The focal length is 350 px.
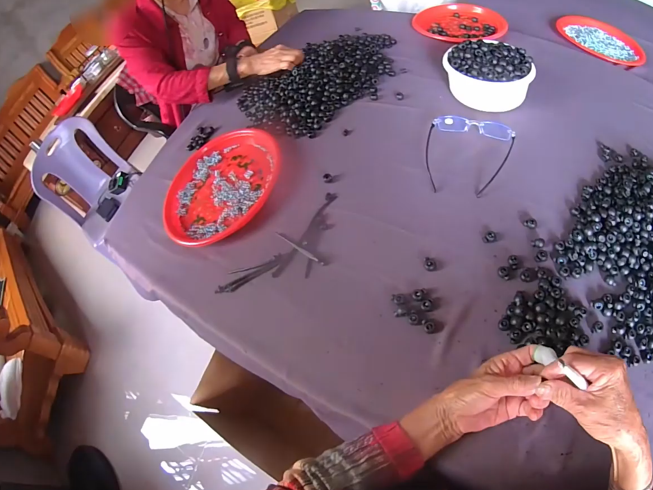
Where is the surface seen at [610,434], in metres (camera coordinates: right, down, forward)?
(0.242, 0.163, 0.190)

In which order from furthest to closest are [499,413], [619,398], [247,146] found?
[247,146]
[499,413]
[619,398]

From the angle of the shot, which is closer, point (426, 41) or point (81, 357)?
point (426, 41)

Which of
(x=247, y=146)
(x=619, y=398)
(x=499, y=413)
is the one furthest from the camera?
(x=247, y=146)

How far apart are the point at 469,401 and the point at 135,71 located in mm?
976

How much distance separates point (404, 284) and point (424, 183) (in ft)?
0.54

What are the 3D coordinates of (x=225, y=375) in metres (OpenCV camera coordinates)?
(-0.241, 0.286, 0.728)

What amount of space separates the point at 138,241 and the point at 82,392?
1.12m

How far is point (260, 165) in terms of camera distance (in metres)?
0.63

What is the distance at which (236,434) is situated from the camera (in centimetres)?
68.8

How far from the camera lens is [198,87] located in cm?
73.1

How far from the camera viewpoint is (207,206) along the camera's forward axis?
63.0 cm

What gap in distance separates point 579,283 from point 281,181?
0.49 metres

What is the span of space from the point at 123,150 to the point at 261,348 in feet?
6.04

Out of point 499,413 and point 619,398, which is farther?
point 499,413

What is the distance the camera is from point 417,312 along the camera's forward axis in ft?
1.35

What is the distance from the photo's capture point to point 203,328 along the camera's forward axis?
52.1 cm

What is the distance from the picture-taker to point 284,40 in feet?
2.80

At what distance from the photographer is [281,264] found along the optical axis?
0.51 m

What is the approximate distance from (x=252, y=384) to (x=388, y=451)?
1.767 ft

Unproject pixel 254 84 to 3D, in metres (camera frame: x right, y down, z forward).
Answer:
(-0.194, -0.401, 0.792)

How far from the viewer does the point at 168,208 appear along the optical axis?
2.102ft

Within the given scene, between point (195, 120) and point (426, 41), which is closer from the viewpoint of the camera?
point (426, 41)
